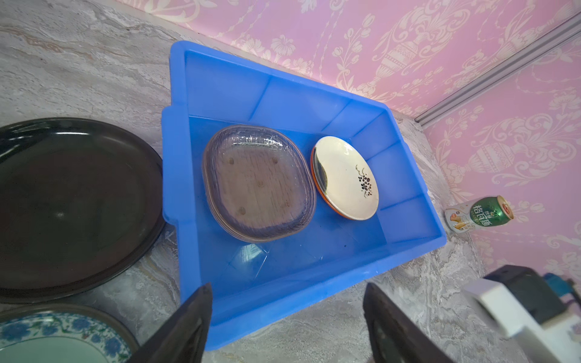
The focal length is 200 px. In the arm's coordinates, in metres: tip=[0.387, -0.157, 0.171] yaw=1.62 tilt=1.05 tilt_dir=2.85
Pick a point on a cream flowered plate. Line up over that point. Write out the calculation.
Cream flowered plate: pixel (346, 177)
Where the gripper would land: (211, 297)
Error right in the image ≈ 0.208 m
Error up in the image ≈ 0.179 m
Image right, in the arm's axes = (cos(yaw), sin(yaw)) = (cos(1.62), sin(1.62)) = (-0.049, 0.999)
Image up, in the arm's axes = (-sin(yaw), cos(yaw)) = (-0.999, -0.049)
Move = error right * image right + error up * image up = 0.208 * (-0.049, 0.999) + 0.179 * (-0.999, -0.049) = (-0.189, 0.199) m
New position = tip + move = (0.387, -0.157) + (-0.189, 0.199) = (0.198, 0.042) m
Distance to move = sqrt((-0.189)^2 + 0.199^2) = 0.274 m
Already lined up (within 0.02 m)? 0.274 >= 0.02, so no
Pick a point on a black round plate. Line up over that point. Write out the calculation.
Black round plate: pixel (72, 207)
Where the gripper would land: (211, 297)
Error right in the image ≈ -0.133 m
Error up in the image ≈ 0.068 m
Image right, in the arm's axes = (cos(yaw), sin(yaw)) = (cos(1.62), sin(1.62)) = (-0.049, 0.999)
Image up, in the arm's axes = (-sin(yaw), cos(yaw)) = (-0.999, -0.049)
Move = error right * image right + error up * image up = -0.133 * (-0.049, 0.999) + 0.068 * (-0.999, -0.049) = (-0.061, -0.136) m
New position = tip + move = (0.387, -0.157) + (-0.061, -0.136) = (0.326, -0.293) m
Distance to move = sqrt((-0.061)^2 + (-0.136)^2) = 0.149 m
Already lined up (within 0.02 m)? 0.149 >= 0.02, so no
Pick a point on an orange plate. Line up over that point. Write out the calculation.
Orange plate: pixel (315, 179)
Where the gripper would land: (211, 297)
Error right in the image ≈ 0.125 m
Error up in the image ≈ 0.148 m
Image right, in the arm's axes = (cos(yaw), sin(yaw)) = (cos(1.62), sin(1.62)) = (-0.049, 0.999)
Image up, in the arm's axes = (-sin(yaw), cos(yaw)) = (-0.999, -0.049)
Move = error right * image right + error up * image up = 0.125 * (-0.049, 0.999) + 0.148 * (-0.999, -0.049) = (-0.154, 0.118) m
New position = tip + move = (0.387, -0.157) + (-0.154, 0.118) = (0.233, -0.039) m
Distance to move = sqrt((-0.154)^2 + 0.118^2) = 0.194 m
Already lined up (within 0.02 m)? 0.194 >= 0.02, so no
